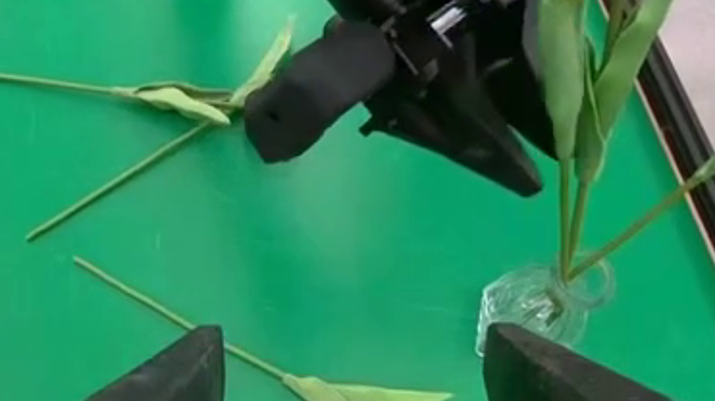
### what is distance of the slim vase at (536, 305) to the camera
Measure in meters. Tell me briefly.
Roughly 0.412 m.

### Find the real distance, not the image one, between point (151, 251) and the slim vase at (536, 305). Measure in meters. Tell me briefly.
Estimated: 0.282 m.

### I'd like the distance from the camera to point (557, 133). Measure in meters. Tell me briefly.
About 0.311 m.

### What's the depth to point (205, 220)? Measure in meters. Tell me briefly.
0.491 m or so.

